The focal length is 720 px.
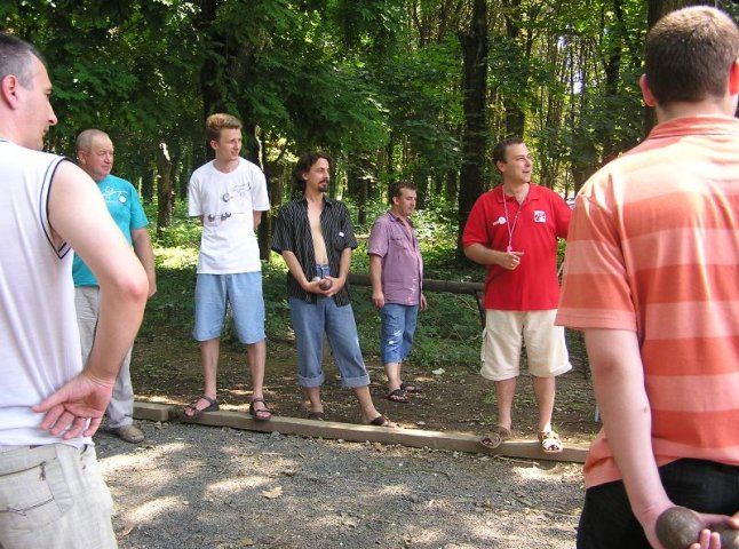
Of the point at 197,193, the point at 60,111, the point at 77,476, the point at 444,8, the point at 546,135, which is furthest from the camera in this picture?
the point at 444,8

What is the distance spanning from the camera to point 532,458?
15.2 ft

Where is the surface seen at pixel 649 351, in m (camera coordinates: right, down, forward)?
(0.63, 0.17, 1.61)

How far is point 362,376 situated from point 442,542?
186cm

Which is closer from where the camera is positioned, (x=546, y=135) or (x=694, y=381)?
(x=694, y=381)

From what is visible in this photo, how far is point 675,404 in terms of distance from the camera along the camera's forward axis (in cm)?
158

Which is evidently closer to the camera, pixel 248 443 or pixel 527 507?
pixel 527 507

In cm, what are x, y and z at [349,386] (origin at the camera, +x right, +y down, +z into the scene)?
(-15, 81, 520)

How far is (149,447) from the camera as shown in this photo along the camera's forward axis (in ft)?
15.6

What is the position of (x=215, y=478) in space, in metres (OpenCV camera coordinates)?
(-0.92, 1.22, 4.27)

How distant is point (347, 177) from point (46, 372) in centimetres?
2395

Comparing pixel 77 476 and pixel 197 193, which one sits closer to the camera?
pixel 77 476

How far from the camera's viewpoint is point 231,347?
8188 mm

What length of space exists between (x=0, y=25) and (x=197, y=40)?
6.17 ft

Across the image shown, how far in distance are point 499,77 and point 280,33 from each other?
6.83 meters

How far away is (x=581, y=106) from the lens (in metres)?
10.6

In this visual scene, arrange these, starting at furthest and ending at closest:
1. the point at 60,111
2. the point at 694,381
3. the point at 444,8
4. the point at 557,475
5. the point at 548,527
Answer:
the point at 444,8 → the point at 60,111 → the point at 557,475 → the point at 548,527 → the point at 694,381

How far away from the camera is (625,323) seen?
1579 millimetres

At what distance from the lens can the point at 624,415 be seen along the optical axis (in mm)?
1575

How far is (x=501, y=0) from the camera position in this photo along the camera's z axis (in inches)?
721

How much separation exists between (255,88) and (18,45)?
249 inches

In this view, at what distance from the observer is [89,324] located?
472 cm

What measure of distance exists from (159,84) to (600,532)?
732 cm
